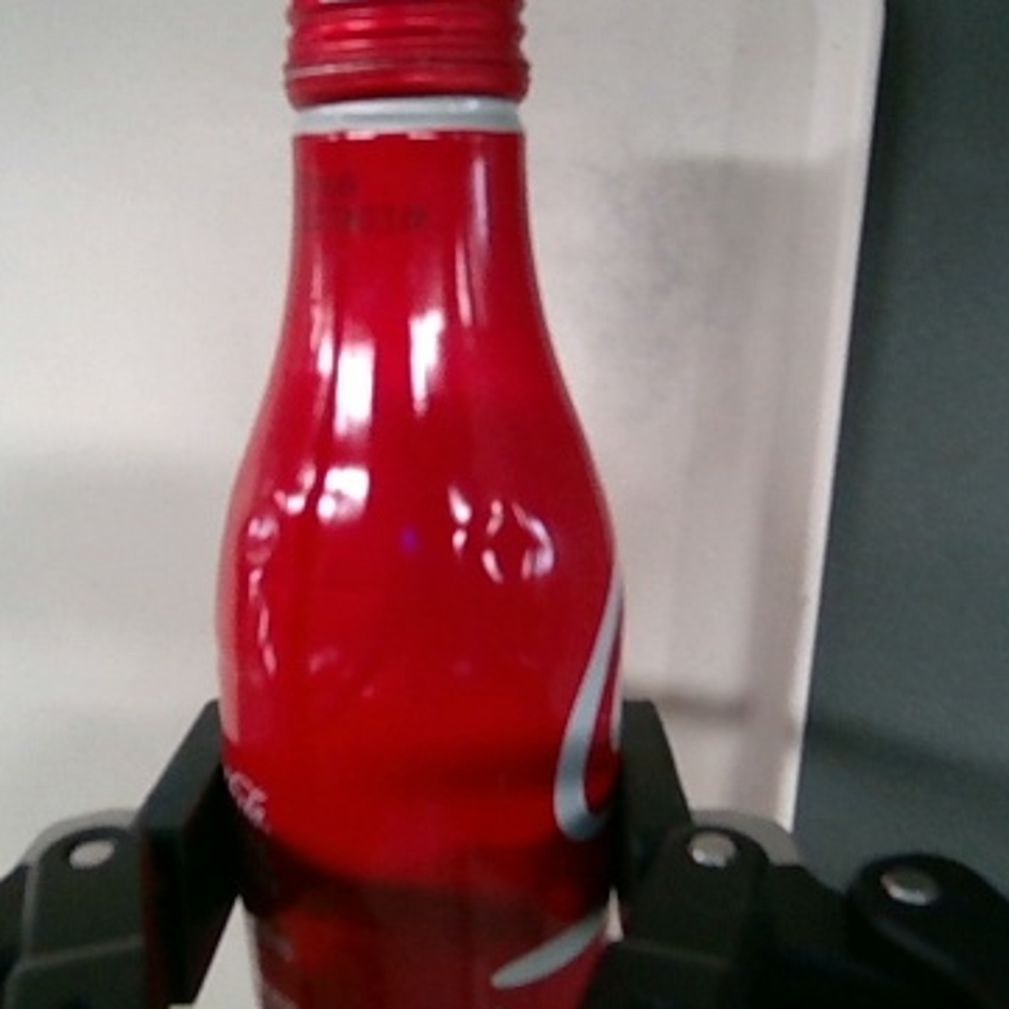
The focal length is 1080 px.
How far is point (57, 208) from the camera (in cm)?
23.1
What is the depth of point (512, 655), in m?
0.114
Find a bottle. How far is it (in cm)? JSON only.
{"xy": [420, 591], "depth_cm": 11.2}
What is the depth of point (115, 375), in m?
0.228
